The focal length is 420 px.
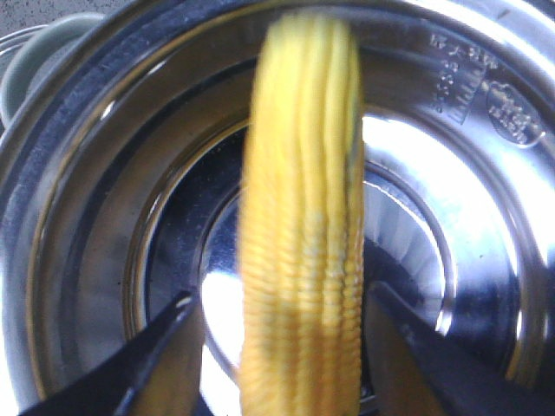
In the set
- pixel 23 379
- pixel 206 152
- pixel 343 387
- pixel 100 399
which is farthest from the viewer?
pixel 206 152

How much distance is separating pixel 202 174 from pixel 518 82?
141 millimetres

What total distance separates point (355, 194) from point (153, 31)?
0.100 m

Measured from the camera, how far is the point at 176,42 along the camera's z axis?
0.529 ft

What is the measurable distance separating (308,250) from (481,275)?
0.349 ft

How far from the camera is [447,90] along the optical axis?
0.171 metres

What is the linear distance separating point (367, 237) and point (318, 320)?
91 mm

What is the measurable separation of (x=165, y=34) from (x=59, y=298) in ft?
0.357

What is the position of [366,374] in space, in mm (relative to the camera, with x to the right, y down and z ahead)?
(28, 57, 138)

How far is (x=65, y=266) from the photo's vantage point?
170mm

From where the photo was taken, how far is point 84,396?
68 mm

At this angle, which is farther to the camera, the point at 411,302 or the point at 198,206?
the point at 198,206

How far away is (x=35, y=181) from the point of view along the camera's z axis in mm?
159

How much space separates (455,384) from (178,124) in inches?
6.21

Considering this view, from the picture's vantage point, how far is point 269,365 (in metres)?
0.111

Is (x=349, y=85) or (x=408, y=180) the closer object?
(x=349, y=85)

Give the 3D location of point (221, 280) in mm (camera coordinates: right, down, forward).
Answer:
(-29, 39, 206)

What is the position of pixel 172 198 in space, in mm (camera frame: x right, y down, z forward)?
(-54, 0, 211)

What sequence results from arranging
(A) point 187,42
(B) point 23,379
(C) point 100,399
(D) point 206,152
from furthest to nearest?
(D) point 206,152 → (A) point 187,42 → (B) point 23,379 → (C) point 100,399

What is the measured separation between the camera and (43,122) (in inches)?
6.25

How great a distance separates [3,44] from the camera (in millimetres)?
359

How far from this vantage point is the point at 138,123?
0.178m

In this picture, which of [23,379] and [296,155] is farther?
[23,379]
